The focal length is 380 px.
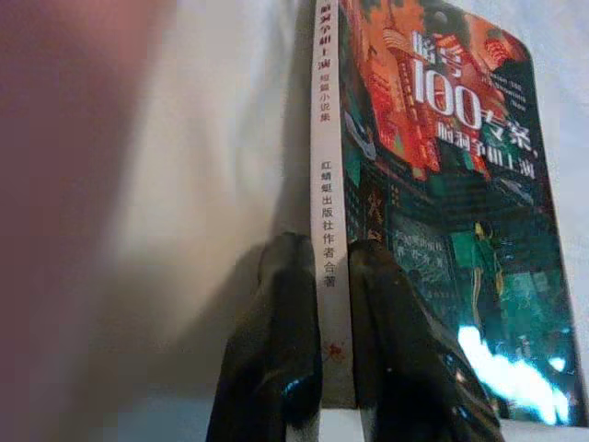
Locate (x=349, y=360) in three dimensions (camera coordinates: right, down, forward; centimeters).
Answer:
(1.1, 2.9, 8.0)

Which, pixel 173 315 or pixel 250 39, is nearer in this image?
pixel 173 315

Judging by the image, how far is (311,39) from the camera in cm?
12.7

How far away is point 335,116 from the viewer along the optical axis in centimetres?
10.8

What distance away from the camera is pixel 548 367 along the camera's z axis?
0.441ft

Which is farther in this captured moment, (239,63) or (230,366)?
(239,63)

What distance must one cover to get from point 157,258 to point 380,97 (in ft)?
0.313

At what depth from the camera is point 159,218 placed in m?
0.094

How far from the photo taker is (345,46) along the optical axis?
4.98 inches

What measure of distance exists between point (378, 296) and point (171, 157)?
2.56 inches

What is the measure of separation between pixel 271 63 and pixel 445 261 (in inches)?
3.49

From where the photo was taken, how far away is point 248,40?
4.72 inches

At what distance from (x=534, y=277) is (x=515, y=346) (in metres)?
0.030

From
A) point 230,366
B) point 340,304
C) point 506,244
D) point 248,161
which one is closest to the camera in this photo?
point 230,366

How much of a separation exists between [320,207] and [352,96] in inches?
1.99

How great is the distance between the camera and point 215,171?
4.10 inches

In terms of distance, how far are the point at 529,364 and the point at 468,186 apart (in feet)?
0.220

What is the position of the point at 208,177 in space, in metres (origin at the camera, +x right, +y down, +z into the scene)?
(-0.024, -0.013, 0.103)

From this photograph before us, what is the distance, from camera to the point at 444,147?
5.75 inches

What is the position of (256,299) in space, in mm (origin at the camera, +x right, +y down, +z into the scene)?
(-8, 14, 71)

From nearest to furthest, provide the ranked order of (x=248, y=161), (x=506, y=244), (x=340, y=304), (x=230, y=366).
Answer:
(x=230, y=366), (x=340, y=304), (x=248, y=161), (x=506, y=244)

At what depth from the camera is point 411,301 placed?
69mm

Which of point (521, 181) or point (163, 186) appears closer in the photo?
point (163, 186)
